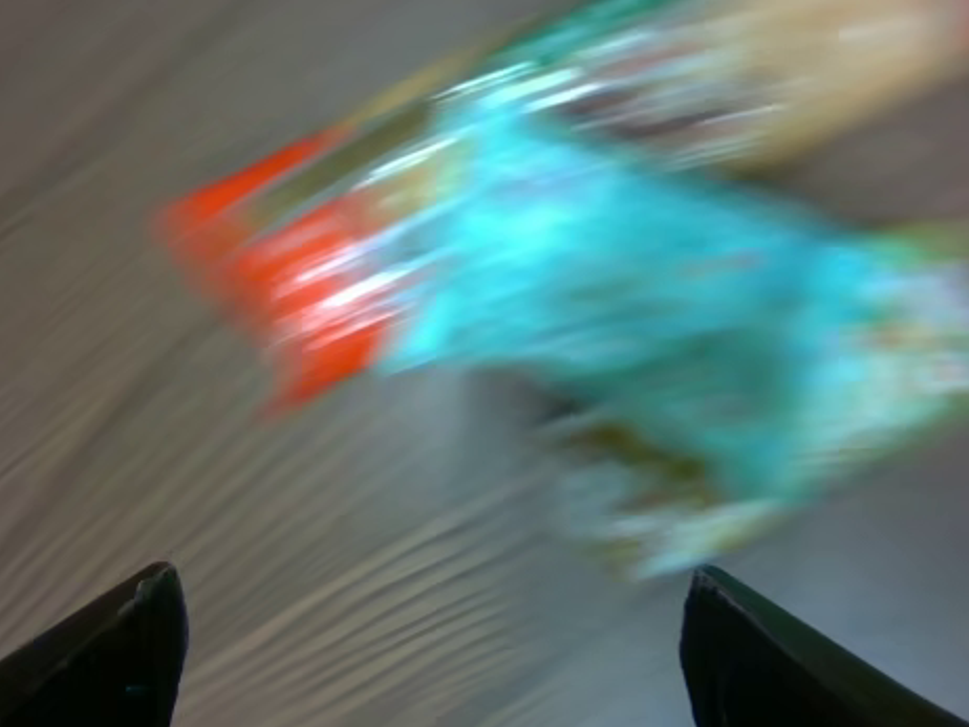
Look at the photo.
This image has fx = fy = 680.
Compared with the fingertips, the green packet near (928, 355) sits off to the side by 13.9 cm to the right.
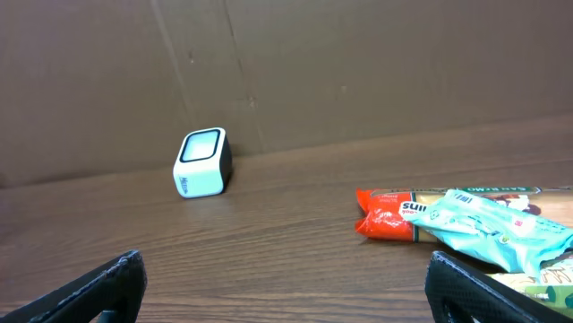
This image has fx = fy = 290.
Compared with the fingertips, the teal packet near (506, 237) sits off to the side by 18.8 cm to the right.
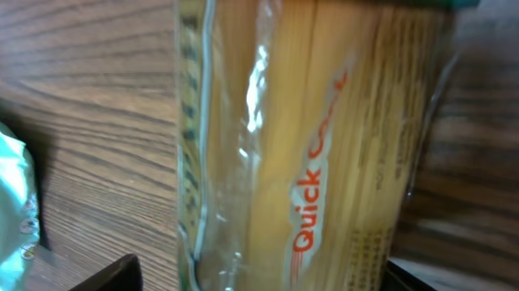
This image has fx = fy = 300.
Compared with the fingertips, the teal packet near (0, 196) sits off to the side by 15.4 cm to the left.
